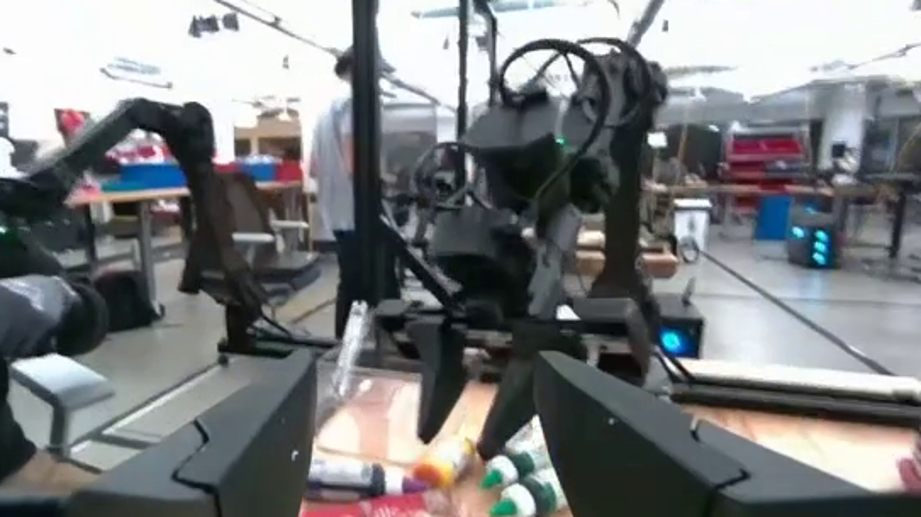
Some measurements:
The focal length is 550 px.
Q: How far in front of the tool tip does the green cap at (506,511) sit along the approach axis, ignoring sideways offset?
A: 27.6cm
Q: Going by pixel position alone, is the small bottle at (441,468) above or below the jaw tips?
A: Below
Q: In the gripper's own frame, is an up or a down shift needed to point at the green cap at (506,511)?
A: Down
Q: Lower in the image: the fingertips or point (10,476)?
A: Point (10,476)
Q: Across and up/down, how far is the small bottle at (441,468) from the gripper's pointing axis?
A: Right: 4.6cm, down: 29.3cm
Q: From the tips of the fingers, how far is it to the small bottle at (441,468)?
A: 44.2cm
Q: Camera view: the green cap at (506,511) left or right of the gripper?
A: Right
